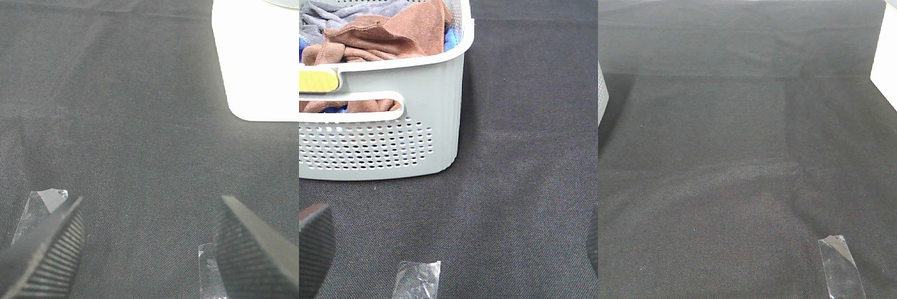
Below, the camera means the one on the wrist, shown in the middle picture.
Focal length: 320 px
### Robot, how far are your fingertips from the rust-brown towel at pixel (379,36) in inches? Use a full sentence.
The rust-brown towel at pixel (379,36) lies roughly 14.9 in from the fingertips.

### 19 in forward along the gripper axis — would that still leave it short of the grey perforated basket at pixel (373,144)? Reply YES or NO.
NO

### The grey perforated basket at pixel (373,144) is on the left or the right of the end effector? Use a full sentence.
Relative to the end effector, the grey perforated basket at pixel (373,144) falls on the left.

